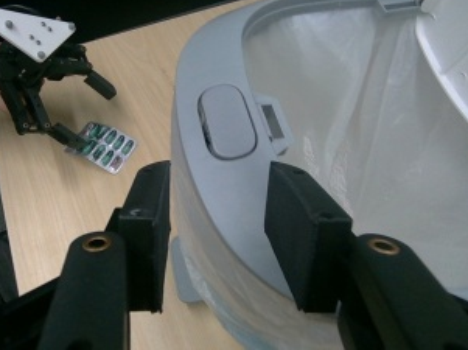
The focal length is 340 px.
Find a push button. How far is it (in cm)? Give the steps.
Position in the image: (226, 122)
Endpoints: (202, 129), (248, 115)
Size in the image = √((248 - 202)² + (129 - 115)²) = 48 px
True size ≈ 2.1 cm
Distance = focal length × true size / size in the image = 340 × 2.1 / 48 = 14.9 cm
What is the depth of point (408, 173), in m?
0.227
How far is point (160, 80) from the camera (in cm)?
50.8
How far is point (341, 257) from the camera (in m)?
0.071
